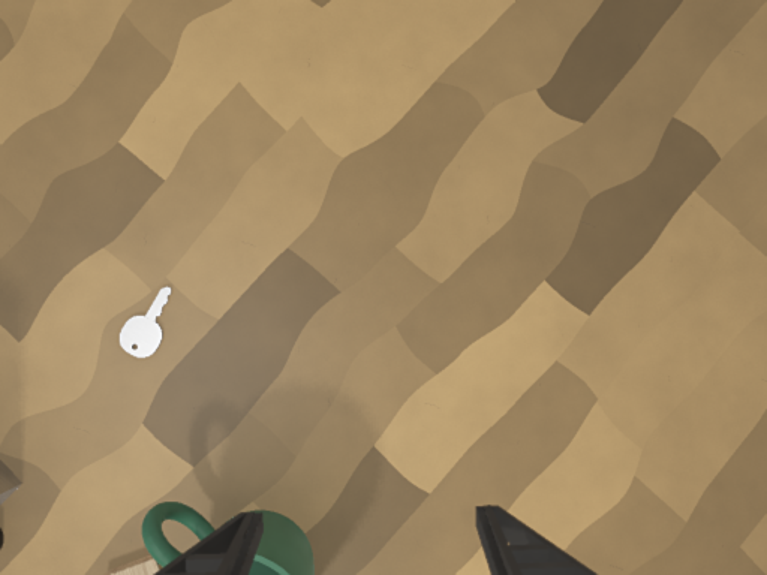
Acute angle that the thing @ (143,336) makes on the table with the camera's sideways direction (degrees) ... 61
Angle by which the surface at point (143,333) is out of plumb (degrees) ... 90
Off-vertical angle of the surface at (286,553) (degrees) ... 5
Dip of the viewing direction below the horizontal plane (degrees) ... 87
